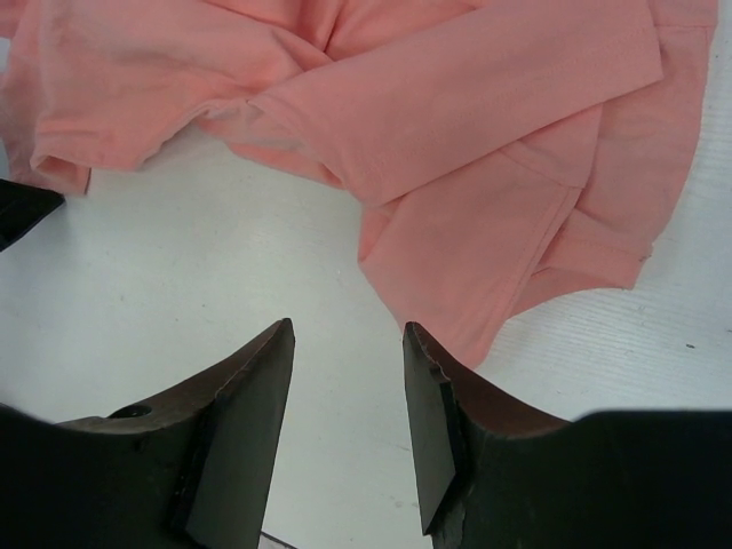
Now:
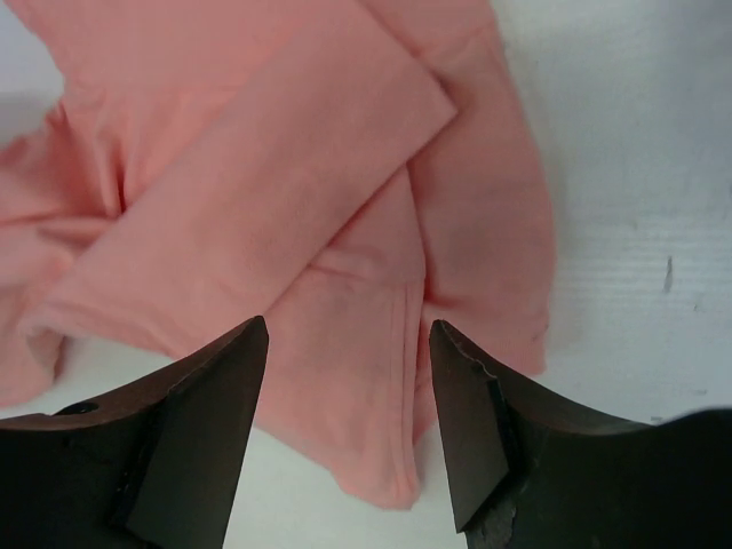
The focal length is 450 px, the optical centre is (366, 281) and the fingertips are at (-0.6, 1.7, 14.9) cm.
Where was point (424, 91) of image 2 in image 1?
[647, 54]
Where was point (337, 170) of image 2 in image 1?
[555, 87]
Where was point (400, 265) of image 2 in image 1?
[570, 173]
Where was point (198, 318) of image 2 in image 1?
[387, 156]
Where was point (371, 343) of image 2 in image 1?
[520, 224]
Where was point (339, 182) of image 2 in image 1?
[552, 96]
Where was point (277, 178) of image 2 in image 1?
[505, 76]
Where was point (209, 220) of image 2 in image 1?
[439, 84]
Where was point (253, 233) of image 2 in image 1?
[469, 109]
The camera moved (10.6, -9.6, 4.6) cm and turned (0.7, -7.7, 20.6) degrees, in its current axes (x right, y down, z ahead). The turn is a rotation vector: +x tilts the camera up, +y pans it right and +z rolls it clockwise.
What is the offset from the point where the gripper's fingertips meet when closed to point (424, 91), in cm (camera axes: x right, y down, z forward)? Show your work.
Match in image 1: (647, 54)
Lens distortion: small
Corrected for the turn = (647, 54) rotated by (-0.7, 7.7, -20.6) degrees = (626, -60)
Disparity in x = 626 - 424 = 202 px
Pixels from centre = 626 - 366 = 260 px
Depth = (focal length × move right - pixels from centre × move ahead) / disparity = (450 × 10.6 - 260 × 4.6) / 202 = (4770 - 1196) / 202 = 3574 / 202 = 17.7 cm
Right of the camera = (x - centre x) × depth / focal length = (424 - 366) × 17.7 / 450 = 2.3 cm
Down from the camera = (y - centre y) × depth / focal length = (91 - 281) × 17.7 / 450 = -7.5 cm
Offset = (right, down, depth) - fingertips = (2.3, -7.5, 17.7) - (-0.6, 1.7, 14.9) = (2.9, -9.2, 2.8) cm
Is that point where the fingertips would close? no
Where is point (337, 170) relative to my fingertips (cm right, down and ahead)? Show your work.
Match in image 1: (555, 87)
Lens distortion: small
Corrected for the turn = (555, 87) rotated by (-0.7, 7.7, -20.6) degrees = (542, 15)
Disparity in x = 542 - 337 = 205 px
Pixels from centre = 542 - 366 = 176 px
Depth = (focal length × move right - pixels from centre × move ahead) / disparity = (450 × 10.6 - 176 × 4.6) / 205 = (4770 - 809.6) / 205 = 3960.4 / 205 = 19.3 cm
Right of the camera = (x - centre x) × depth / focal length = (337 - 366) × 19.3 / 450 = -1.2 cm
Down from the camera = (y - centre y) × depth / focal length = (170 - 281) × 19.3 / 450 = -4.8 cm
Offset = (right, down, depth) - fingertips = (-1.2, -4.8, 19.3) - (-0.6, 1.7, 14.9) = (-0.6, -6.5, 4.4) cm
Is that point where the fingertips would close? no
